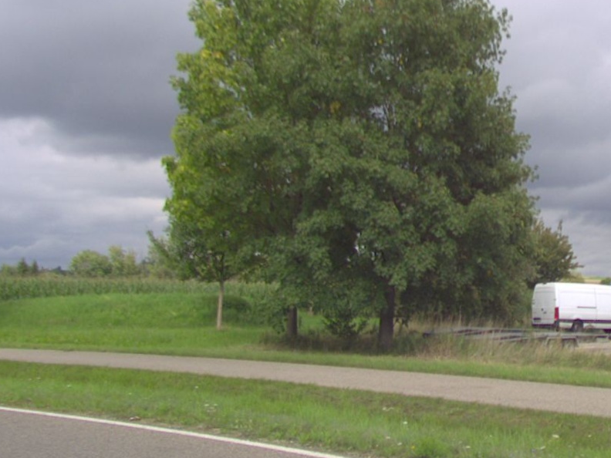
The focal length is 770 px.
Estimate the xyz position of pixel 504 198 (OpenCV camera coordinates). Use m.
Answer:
(4.30, -0.67, 16.31)

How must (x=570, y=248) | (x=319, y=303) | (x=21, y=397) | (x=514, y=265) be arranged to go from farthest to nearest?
(x=570, y=248) → (x=514, y=265) → (x=319, y=303) → (x=21, y=397)

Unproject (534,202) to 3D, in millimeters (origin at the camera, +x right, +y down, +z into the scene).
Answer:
(6183, -759, 20330)

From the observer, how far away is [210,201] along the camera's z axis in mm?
20303

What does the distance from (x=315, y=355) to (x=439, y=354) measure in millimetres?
3301

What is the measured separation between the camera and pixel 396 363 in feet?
53.9

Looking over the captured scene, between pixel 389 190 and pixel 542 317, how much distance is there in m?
20.3

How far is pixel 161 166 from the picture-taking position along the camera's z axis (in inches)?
920

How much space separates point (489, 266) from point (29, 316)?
22.6 meters

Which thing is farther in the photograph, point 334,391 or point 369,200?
point 369,200

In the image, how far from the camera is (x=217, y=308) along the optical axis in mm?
36148

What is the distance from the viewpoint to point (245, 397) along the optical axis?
41.9 feet

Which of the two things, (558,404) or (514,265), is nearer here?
(558,404)

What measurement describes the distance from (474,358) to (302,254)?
460 centimetres

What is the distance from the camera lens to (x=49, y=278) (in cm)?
5094

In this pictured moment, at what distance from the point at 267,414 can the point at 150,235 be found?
2089 cm

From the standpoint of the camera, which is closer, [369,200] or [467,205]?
[369,200]

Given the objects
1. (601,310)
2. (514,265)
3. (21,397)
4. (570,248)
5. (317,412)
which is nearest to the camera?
(317,412)

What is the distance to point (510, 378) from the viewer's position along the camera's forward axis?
529 inches

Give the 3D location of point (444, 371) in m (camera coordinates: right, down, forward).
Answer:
(2.72, 2.71, 14.86)

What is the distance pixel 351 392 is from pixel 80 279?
143 feet

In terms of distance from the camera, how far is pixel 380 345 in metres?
19.9

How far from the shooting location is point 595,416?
8.93 metres
